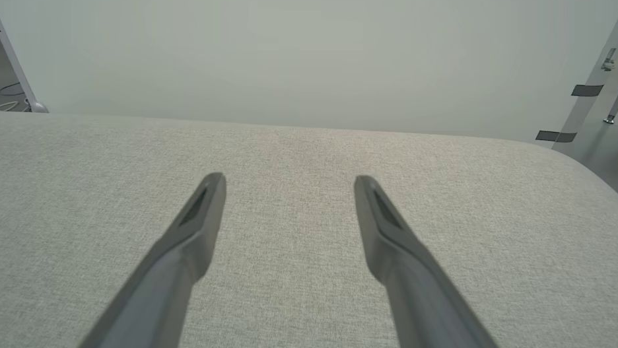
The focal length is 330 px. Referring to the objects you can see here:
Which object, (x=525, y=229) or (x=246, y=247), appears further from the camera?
(x=525, y=229)

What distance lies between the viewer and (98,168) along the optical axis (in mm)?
346

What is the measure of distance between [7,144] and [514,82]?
79.2cm

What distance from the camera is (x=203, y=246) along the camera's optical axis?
83 mm

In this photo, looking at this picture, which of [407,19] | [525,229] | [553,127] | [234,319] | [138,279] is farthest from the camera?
[553,127]

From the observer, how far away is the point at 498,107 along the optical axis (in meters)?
0.619

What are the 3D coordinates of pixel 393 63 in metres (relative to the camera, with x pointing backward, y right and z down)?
(-0.589, 0.153, -0.200)

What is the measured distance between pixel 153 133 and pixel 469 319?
1.445 feet

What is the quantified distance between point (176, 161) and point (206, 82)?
13.70 inches

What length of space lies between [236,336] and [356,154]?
0.831ft

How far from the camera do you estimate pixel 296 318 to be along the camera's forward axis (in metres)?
0.231

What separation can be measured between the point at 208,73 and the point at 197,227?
2.073 feet

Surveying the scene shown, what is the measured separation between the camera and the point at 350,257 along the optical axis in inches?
10.85

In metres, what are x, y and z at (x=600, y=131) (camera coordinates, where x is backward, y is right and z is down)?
(-1.420, 1.221, -0.178)

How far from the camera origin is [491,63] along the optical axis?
570 mm

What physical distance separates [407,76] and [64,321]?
0.595 metres

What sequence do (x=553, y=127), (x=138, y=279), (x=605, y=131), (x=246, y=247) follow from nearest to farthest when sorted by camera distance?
(x=138, y=279)
(x=246, y=247)
(x=553, y=127)
(x=605, y=131)

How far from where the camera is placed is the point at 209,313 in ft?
0.745

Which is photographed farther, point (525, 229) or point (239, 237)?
point (525, 229)

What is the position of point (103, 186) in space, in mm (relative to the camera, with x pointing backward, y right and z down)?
(-320, -215, 14)

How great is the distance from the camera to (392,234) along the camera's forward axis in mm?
85

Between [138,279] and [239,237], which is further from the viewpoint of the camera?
[239,237]

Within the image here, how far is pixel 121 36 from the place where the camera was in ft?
2.025
